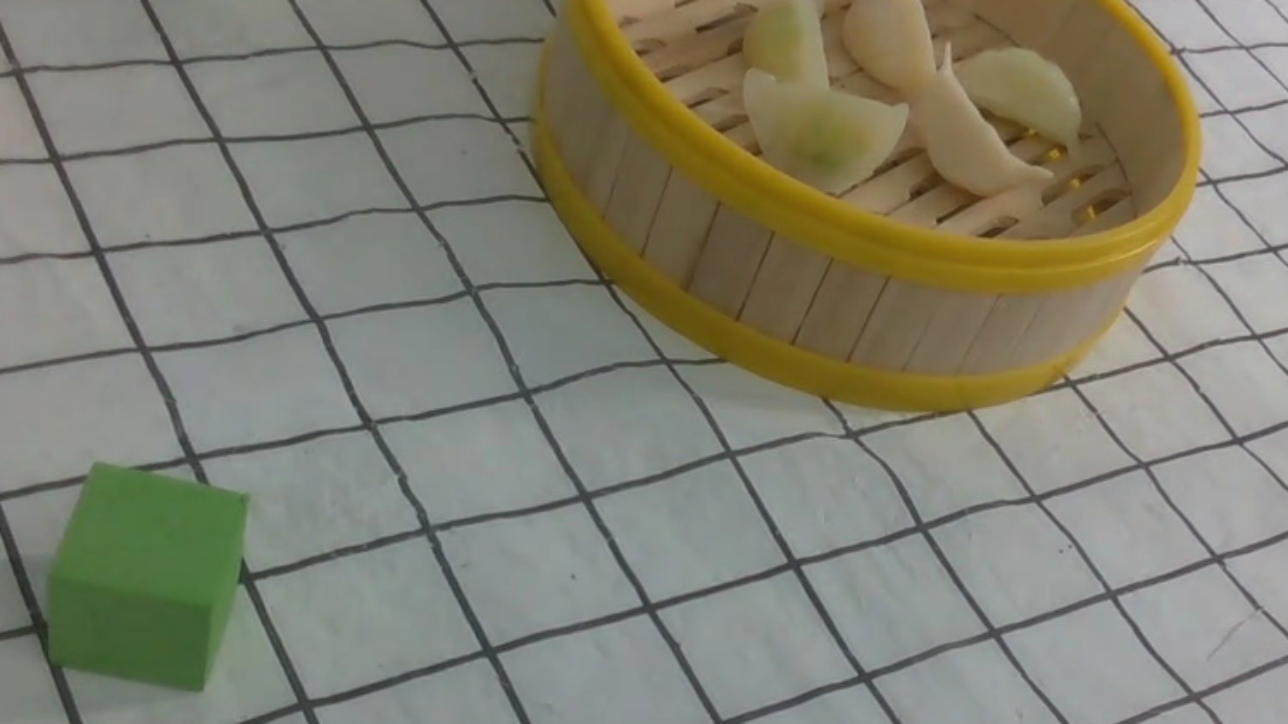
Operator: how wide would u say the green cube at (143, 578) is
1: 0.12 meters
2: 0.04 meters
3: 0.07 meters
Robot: 2
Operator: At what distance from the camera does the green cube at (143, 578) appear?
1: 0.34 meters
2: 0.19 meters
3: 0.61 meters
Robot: 1
